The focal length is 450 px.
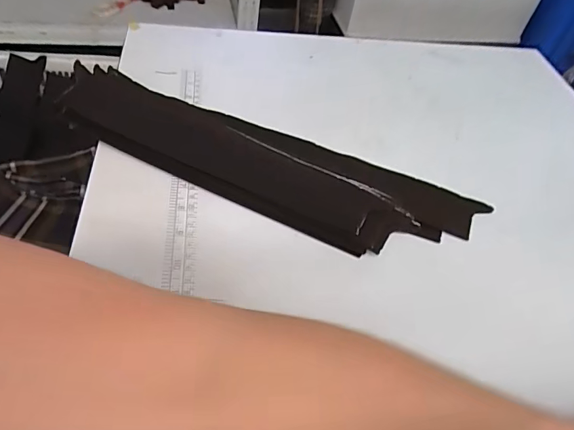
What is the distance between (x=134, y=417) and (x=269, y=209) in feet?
0.686

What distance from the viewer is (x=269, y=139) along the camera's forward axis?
1.322 feet

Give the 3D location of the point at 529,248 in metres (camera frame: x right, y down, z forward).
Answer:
(0.205, 0.029, 0.396)

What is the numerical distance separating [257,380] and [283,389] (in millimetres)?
12

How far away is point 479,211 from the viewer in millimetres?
395

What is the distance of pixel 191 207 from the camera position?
34.6 centimetres

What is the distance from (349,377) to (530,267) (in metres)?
0.265

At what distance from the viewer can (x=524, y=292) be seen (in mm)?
376

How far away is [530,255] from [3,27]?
1.724 metres

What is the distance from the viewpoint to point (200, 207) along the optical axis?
0.347 meters

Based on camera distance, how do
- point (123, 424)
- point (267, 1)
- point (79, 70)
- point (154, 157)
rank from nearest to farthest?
point (123, 424) < point (154, 157) < point (79, 70) < point (267, 1)

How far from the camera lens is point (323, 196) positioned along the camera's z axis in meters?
0.360

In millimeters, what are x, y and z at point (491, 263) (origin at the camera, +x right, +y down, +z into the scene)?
(164, 39, 374)

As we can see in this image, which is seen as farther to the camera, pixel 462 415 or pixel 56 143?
pixel 56 143

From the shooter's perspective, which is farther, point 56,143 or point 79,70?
point 56,143

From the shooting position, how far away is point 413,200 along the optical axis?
0.384 metres

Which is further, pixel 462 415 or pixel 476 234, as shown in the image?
pixel 476 234

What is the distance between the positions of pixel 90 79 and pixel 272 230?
0.771ft

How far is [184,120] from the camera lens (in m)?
0.406

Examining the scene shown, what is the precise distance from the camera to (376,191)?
1.240 feet

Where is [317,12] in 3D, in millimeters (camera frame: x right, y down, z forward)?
(156, -1053, 2333)

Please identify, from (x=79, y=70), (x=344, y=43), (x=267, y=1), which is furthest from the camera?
(x=267, y=1)

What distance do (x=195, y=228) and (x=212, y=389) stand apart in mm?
178
